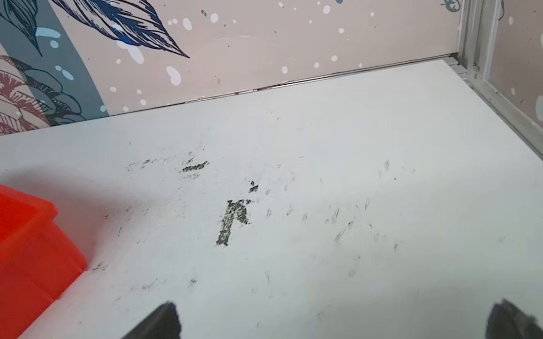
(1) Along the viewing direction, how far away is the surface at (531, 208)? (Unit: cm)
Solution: about 21.5 cm
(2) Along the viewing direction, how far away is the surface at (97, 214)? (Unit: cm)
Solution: about 34.0 cm
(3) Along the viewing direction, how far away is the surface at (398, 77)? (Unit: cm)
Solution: about 39.7 cm
